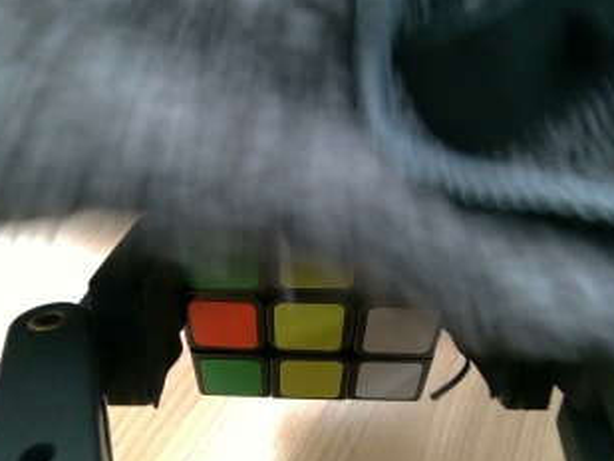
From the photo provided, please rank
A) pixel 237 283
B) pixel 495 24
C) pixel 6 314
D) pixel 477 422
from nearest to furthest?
1. pixel 495 24
2. pixel 237 283
3. pixel 477 422
4. pixel 6 314

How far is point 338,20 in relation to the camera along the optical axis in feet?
0.23

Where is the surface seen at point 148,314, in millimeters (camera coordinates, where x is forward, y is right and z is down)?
(72, -28, 15)

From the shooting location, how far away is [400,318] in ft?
0.30

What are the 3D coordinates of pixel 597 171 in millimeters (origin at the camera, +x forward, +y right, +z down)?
(61, 38, -8)

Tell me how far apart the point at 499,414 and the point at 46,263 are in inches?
10.08

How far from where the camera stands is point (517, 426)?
0.534ft

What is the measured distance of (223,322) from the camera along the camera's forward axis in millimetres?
91

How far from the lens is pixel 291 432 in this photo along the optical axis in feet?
0.55

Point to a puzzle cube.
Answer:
[307,336]

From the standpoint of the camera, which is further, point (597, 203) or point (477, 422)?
point (477, 422)

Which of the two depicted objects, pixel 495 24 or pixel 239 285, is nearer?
pixel 495 24

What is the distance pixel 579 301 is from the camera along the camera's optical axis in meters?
0.06

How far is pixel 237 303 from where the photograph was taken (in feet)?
0.29

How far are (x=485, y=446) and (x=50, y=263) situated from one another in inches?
9.86

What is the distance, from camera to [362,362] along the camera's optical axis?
9.7cm

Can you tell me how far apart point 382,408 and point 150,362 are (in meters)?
0.12
